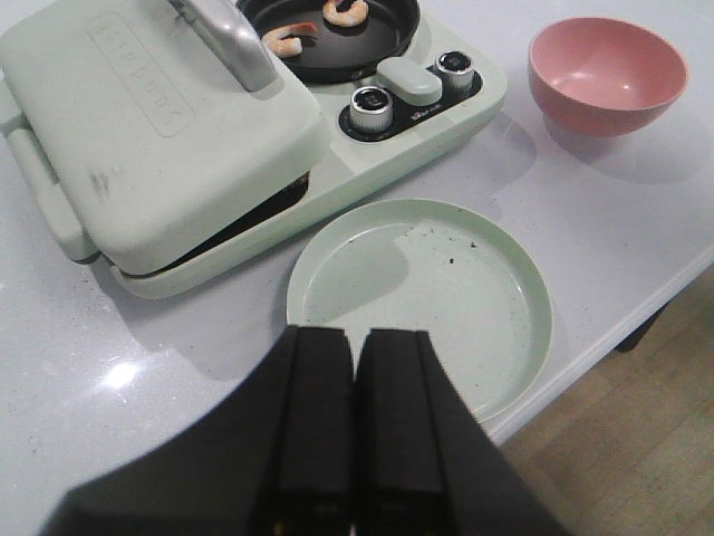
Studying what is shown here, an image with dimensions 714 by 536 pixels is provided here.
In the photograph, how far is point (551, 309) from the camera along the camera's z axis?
1.245ft

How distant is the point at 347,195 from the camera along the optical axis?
412 millimetres

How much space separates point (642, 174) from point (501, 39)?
22.1cm

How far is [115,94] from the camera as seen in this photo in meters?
0.372

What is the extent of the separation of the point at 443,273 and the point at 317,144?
0.140 meters

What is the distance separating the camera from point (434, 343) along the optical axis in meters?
0.381

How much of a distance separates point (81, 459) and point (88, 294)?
121 mm

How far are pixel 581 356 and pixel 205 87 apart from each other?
314mm

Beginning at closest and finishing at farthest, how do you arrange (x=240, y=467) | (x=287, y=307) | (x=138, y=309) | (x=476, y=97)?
1. (x=240, y=467)
2. (x=287, y=307)
3. (x=138, y=309)
4. (x=476, y=97)

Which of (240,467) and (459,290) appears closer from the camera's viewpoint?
(240,467)

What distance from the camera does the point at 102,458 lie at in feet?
1.122

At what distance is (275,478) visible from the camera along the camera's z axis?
0.072 meters

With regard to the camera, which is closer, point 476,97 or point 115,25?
point 115,25

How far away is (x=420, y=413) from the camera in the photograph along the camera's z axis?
8.5 cm

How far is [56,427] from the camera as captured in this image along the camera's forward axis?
35.2cm

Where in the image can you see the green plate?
[435,296]

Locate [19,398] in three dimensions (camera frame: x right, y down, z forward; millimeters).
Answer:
(-223, 102, 363)

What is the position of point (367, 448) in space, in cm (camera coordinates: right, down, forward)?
(0.1, 2.9, 7.9)
